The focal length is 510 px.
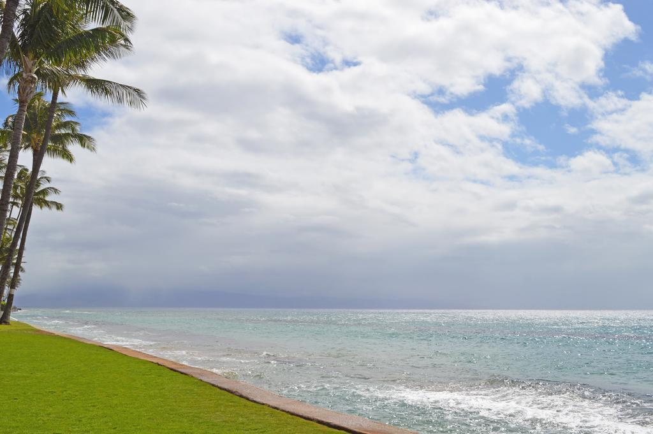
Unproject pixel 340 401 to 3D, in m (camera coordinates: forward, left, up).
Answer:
(11.18, -0.31, -4.05)

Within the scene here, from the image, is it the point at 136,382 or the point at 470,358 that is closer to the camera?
the point at 136,382

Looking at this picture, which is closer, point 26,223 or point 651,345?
point 26,223

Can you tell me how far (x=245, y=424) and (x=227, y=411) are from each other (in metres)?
0.86

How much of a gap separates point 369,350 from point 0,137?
2080 centimetres

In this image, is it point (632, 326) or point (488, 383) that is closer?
point (488, 383)

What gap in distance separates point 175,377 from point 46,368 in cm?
292

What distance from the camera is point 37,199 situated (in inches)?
1453

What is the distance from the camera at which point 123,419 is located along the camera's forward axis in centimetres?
653

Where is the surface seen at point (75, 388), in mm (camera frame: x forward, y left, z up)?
(8539, 4195, -2868)

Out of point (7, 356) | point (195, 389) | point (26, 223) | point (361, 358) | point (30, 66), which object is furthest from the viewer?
point (26, 223)

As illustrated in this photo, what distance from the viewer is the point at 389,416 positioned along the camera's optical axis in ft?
32.1

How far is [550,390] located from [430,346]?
17575 mm

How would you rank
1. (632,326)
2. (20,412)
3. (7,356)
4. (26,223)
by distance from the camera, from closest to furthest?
(20,412), (7,356), (26,223), (632,326)

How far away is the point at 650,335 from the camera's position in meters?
53.8

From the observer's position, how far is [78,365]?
11391 mm

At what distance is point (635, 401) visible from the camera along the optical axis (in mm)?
13188

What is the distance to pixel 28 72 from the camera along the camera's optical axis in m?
15.1

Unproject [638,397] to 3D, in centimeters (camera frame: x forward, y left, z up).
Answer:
(1400, -854, -495)

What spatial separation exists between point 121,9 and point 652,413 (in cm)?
1667

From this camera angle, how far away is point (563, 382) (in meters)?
17.0

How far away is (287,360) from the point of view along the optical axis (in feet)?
67.1

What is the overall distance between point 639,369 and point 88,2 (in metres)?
24.3
